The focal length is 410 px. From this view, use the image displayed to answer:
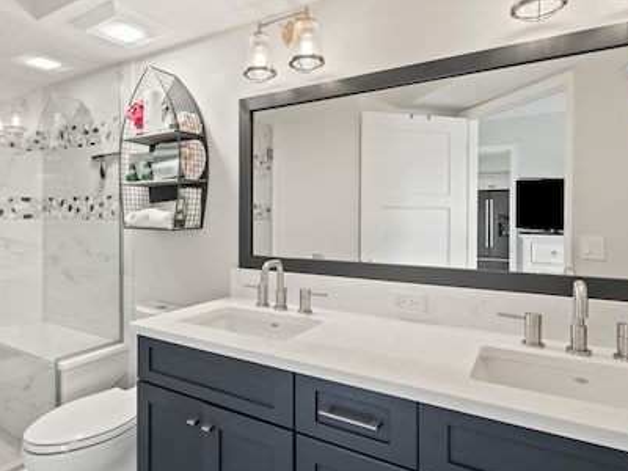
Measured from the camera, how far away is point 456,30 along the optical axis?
5.02 feet

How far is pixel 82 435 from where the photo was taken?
4.93 ft

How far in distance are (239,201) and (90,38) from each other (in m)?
1.23

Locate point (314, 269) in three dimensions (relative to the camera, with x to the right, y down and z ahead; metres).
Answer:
(-0.01, 0.15, 1.82)

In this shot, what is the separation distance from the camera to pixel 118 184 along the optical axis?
2.40 meters

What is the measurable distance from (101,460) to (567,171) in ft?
6.43

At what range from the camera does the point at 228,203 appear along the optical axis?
203cm

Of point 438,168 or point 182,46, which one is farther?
point 182,46

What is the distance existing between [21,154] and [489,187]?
244 centimetres

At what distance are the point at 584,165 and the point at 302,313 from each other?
3.54ft

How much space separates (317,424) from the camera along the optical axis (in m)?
1.11

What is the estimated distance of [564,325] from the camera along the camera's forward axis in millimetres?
1381

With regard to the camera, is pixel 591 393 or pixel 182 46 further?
pixel 182 46

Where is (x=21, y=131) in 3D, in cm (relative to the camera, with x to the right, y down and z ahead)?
(-171, -61, 223)

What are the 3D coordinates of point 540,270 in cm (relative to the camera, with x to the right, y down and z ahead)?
(73, 12, 142)

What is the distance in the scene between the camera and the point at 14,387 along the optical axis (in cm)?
208

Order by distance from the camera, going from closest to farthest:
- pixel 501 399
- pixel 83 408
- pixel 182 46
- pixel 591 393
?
pixel 501 399 → pixel 591 393 → pixel 83 408 → pixel 182 46

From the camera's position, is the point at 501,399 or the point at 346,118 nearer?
the point at 501,399

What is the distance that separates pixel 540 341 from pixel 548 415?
0.50m

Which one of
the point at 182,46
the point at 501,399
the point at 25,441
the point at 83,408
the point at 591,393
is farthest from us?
the point at 182,46

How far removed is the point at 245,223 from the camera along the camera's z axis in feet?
6.46

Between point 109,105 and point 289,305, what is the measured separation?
1.72 metres

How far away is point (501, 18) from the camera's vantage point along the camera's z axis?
4.78 feet
